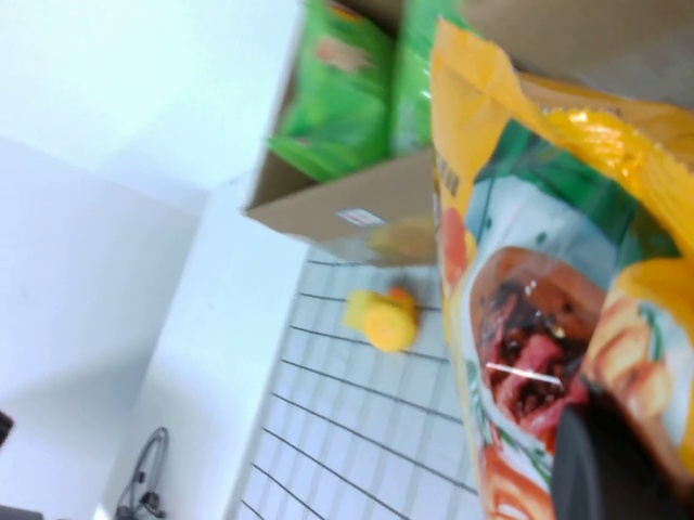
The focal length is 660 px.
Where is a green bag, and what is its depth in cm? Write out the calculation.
Location: (333, 132)
Opposite edges: (297, 83), (388, 109)
Apparent size = sqrt((388 - 297)^2 + (109 - 83)^2) = 95 px
Real size: about 7.8 cm
Distance = focal length * real size / apparent size = 660 * 7.8 / 95 = 54.2 cm
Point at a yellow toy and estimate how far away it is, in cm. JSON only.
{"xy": [386, 319], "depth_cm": 55.2}
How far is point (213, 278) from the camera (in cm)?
109.8
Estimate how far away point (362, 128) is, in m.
0.501
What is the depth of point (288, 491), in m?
0.643
